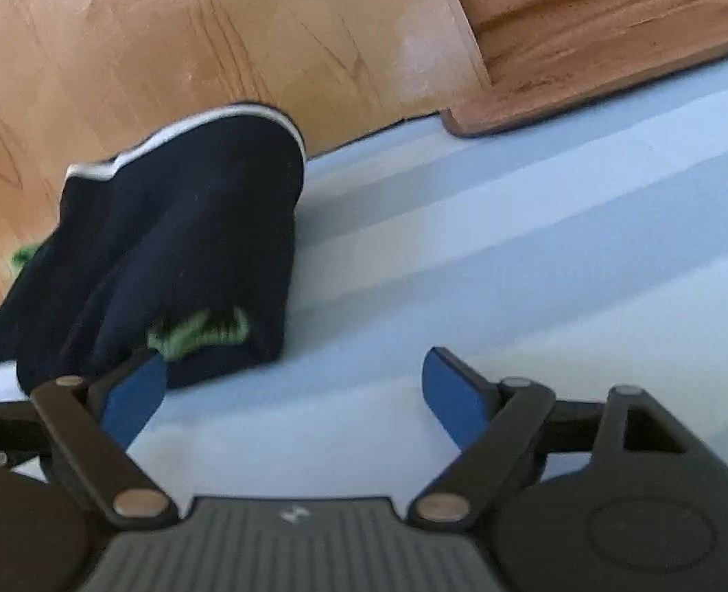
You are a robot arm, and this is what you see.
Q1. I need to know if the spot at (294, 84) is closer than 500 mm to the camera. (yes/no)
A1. Yes

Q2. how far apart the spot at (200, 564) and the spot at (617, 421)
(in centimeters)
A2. 6.9 cm

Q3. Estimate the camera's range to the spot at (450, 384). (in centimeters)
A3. 12.3 cm

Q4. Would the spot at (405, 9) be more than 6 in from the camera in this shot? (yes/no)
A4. Yes

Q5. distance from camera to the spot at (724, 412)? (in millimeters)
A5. 104 mm

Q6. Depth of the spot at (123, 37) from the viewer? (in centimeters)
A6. 30.4 cm

